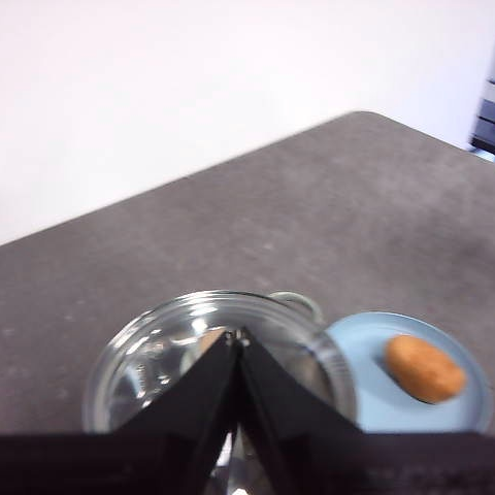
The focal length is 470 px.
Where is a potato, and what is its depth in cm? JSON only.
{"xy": [425, 367], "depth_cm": 53.4}
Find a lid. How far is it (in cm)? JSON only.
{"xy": [147, 356], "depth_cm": 46.7}
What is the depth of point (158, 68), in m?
0.812
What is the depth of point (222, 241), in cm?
79.7
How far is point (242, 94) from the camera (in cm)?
96.0
